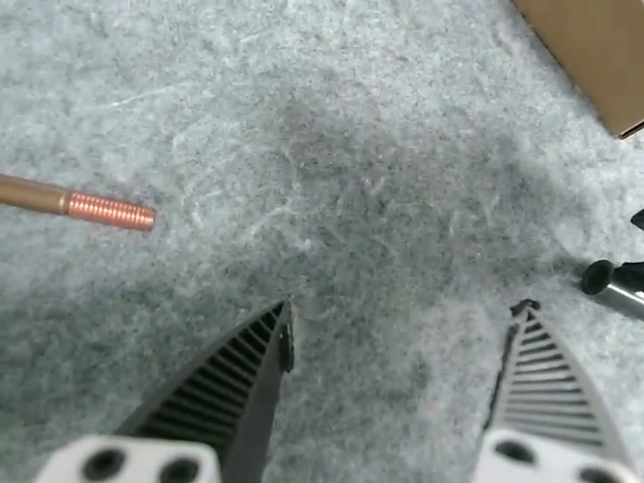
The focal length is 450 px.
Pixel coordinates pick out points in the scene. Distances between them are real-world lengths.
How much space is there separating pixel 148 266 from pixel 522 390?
0.422ft

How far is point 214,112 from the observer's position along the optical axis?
0.189 meters

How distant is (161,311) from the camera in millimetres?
162

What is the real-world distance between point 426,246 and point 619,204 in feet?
0.378

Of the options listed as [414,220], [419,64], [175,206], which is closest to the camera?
[175,206]

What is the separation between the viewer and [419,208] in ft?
0.662

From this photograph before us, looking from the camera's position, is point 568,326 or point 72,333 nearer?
point 72,333

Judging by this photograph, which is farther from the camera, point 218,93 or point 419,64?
point 419,64

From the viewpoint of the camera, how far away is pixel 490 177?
0.712 ft

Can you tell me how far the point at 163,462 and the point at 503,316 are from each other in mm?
163

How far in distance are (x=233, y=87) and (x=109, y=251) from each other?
0.281ft

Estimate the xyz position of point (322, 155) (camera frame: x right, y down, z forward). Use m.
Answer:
(0.000, -0.037, 0.197)

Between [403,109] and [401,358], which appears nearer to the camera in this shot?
[401,358]

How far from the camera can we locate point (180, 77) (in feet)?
0.622

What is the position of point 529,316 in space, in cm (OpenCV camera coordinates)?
(5.1, 1.9, 11.4)

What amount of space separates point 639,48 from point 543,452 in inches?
8.82

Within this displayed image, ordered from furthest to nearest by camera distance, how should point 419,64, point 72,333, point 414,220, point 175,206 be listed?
point 419,64
point 414,220
point 175,206
point 72,333

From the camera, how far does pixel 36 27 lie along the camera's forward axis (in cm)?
17.9

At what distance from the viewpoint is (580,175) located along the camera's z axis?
0.762 ft

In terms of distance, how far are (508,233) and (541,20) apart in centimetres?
12.7

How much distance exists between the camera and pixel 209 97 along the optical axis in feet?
0.626

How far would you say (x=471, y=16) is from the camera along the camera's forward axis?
0.245 metres

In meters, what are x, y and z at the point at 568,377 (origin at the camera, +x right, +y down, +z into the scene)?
(0.049, 0.028, 0.092)
